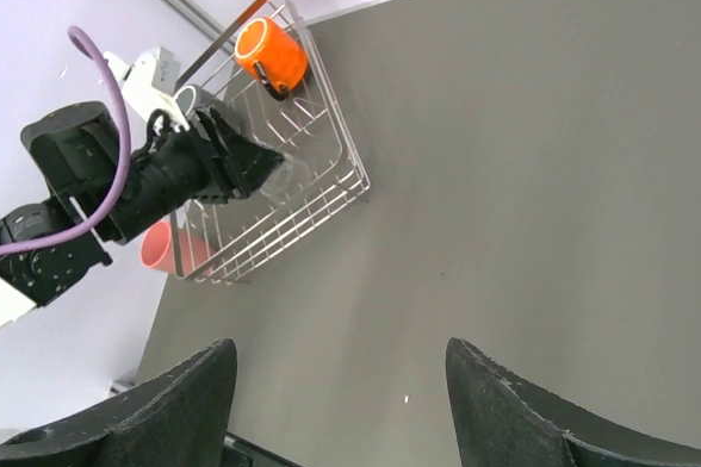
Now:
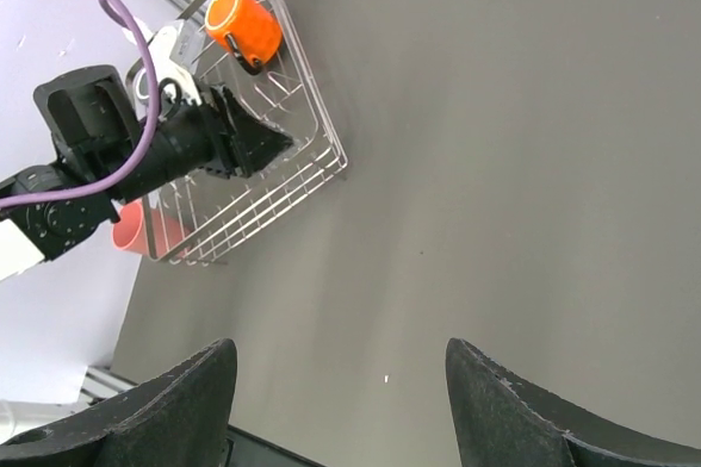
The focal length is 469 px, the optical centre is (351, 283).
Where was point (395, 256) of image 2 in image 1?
[416, 277]
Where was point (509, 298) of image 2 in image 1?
[531, 319]
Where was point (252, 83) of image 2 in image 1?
[278, 109]
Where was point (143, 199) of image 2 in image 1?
[171, 219]
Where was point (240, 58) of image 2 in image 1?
[267, 85]
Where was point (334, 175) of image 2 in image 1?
[357, 197]
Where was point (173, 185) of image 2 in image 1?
[200, 206]
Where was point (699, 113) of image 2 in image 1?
out of view
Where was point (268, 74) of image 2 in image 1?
[294, 100]
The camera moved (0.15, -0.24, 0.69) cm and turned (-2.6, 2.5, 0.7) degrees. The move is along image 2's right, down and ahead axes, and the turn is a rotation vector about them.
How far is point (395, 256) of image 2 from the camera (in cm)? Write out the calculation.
In image 1: (416, 277)
Lens distortion: small
With the camera's turn undone = (416, 277) rotated by (2.6, -2.5, -0.7) degrees = (395, 255)
Parallax in y = 255 - 256 = -1 px, too small to triangulate
Depth by eye ≈ 56.1 cm
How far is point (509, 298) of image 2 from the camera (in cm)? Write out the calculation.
In image 1: (531, 319)
Lens distortion: small
With the camera's turn undone = (531, 319) rotated by (2.6, -2.5, -0.7) degrees = (508, 295)
Parallax in y = 295 - 298 = -3 px, too small to triangulate
Depth by eye ≈ 47.8 cm
